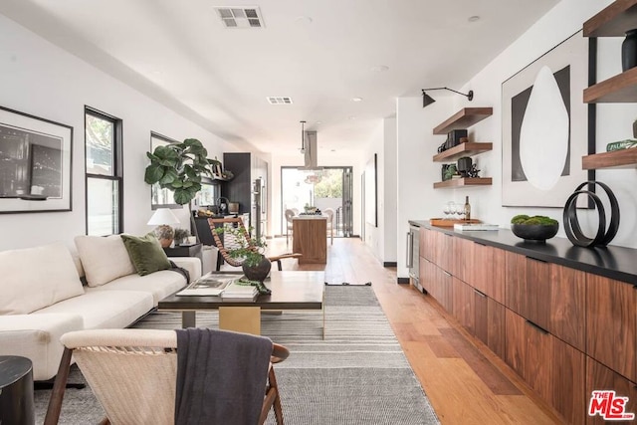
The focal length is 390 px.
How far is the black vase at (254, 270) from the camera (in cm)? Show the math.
Edges: (241, 266), (271, 266)
Real span ≈ 25.4 cm
Apparent span = 271 − 241 = 30 px
Depth = focal length × real span / apparent span = 390 × 25.4 / 30 = 330.2 cm
